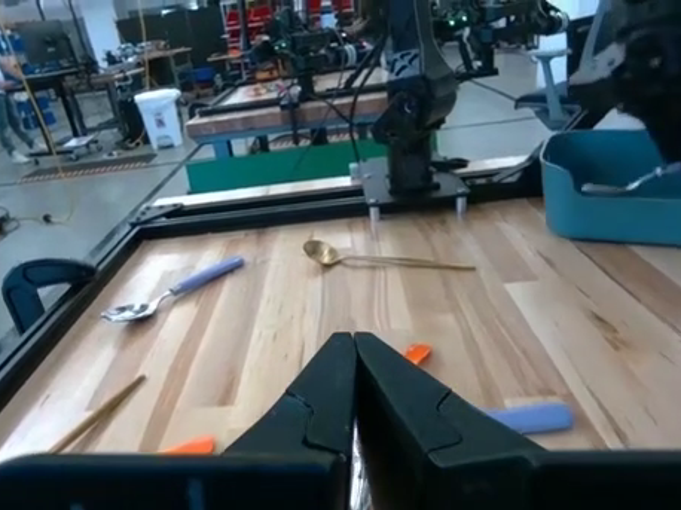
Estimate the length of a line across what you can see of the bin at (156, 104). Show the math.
True size ~ 55.6 cm
Edges: (156, 91), (163, 146)
Size in the image = sqrt((163 - 156)**2 + (146 - 91)**2) = 55 px
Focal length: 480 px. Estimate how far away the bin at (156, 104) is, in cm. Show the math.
Depth = focal length * true size / size in the image = 480 * 55.6 / 55 = 485.2 cm
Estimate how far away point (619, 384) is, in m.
0.305
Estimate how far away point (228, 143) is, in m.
1.663
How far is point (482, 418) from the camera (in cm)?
6.6
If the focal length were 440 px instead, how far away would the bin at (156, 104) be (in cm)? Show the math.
Depth = focal length * true size / size in the image = 440 * 55.6 / 55 = 444.8 cm
